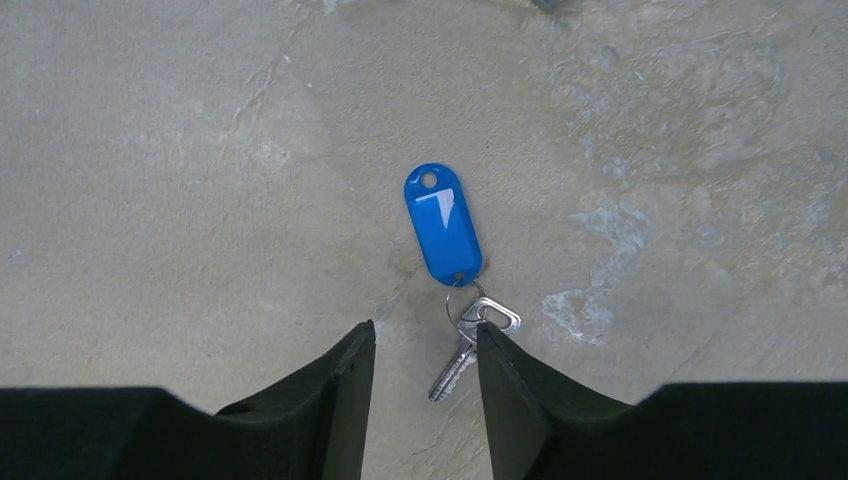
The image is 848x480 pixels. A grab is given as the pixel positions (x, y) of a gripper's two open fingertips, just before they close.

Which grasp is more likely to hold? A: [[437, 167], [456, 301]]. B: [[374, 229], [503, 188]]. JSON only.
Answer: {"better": "B", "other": "slips"}

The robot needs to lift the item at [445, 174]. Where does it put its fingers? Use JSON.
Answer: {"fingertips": [[390, 244], [498, 208]]}

